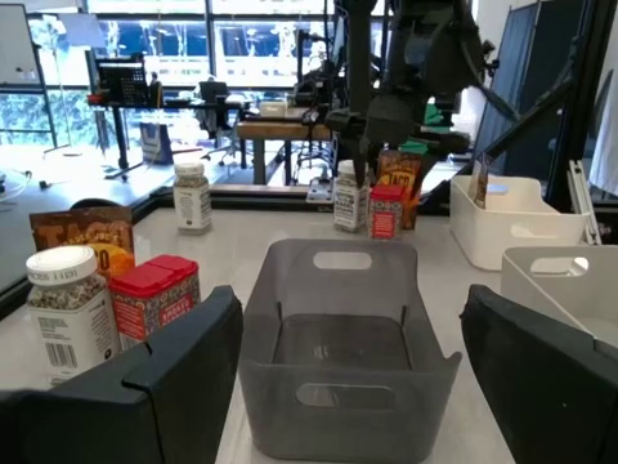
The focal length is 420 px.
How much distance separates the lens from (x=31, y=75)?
3457 millimetres

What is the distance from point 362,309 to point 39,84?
4.03 meters

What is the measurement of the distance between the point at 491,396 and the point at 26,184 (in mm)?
4323

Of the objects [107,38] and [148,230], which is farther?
[107,38]

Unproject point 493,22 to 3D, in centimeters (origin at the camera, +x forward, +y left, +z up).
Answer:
(304.5, -135.7, 153.6)

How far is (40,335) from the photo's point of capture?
0.34 metres

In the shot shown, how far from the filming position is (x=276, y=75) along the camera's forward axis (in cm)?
354.5

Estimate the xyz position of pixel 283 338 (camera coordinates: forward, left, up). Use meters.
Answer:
(0.426, 0.026, -0.109)

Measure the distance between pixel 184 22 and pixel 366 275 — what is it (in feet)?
11.61

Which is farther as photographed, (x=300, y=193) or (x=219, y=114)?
(x=219, y=114)

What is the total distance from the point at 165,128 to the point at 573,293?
357.2 cm

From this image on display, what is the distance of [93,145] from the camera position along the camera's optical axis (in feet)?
12.39

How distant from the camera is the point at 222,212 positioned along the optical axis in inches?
32.58

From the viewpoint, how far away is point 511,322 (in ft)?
0.27

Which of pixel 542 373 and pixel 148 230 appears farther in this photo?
pixel 148 230

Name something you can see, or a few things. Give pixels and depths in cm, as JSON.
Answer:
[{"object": "grey tray", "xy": [340, 328], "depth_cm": 43.7}]

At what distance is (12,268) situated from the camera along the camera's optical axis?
2.47 metres

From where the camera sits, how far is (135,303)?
0.35 metres
